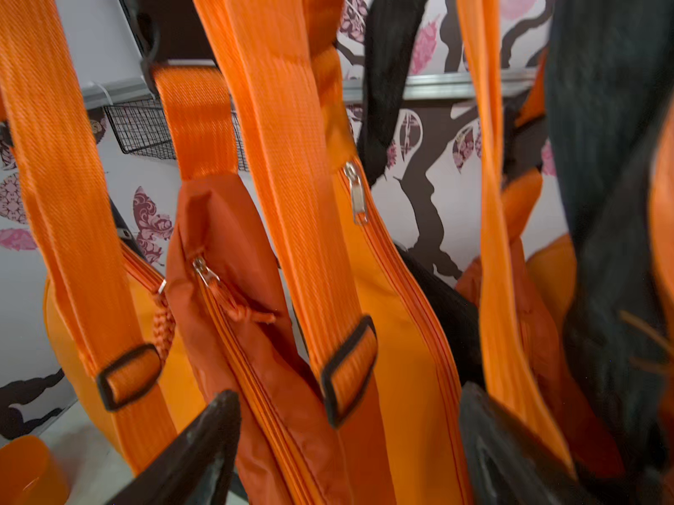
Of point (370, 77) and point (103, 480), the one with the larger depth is point (103, 480).
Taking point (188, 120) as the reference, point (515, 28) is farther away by 19.7 cm.
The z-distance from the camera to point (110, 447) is 49.3 cm.
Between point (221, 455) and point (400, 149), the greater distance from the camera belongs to point (400, 149).
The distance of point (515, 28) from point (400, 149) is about 22.6 cm.
